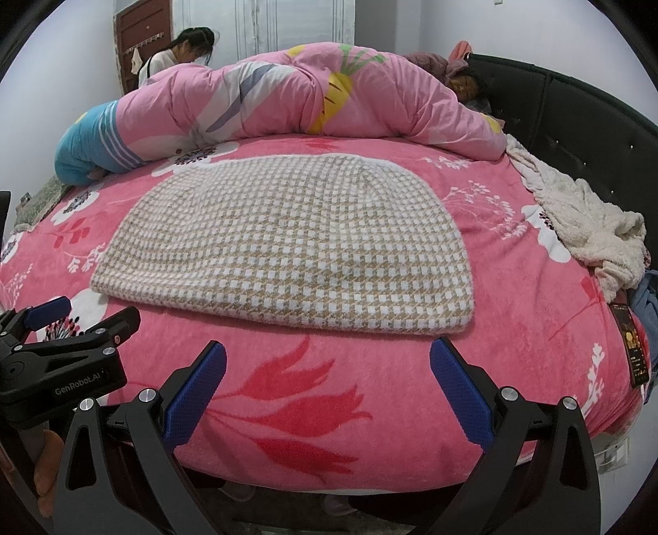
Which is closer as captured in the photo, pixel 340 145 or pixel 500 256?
pixel 500 256

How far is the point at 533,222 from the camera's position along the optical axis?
13.88 inches

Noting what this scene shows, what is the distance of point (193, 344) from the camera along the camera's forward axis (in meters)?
0.21

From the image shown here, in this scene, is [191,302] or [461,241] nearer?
[191,302]

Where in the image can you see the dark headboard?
(575, 123)

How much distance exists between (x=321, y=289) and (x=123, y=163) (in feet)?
2.44

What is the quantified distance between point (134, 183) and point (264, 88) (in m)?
0.41

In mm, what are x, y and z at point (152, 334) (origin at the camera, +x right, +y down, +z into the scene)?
(-179, 63, 211)

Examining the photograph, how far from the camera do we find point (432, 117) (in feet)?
1.67

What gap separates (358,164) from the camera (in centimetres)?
34.5

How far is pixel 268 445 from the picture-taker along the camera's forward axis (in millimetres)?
156

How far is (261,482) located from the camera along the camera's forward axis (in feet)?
0.46

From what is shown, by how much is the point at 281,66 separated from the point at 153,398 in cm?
71.1

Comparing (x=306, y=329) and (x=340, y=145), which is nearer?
(x=306, y=329)

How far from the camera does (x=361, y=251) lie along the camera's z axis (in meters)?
0.24

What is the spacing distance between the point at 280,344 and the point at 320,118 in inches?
22.13

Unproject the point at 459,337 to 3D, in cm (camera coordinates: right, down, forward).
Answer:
(12.7, 6.2, 21.6)

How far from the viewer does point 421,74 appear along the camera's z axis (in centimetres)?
47.7
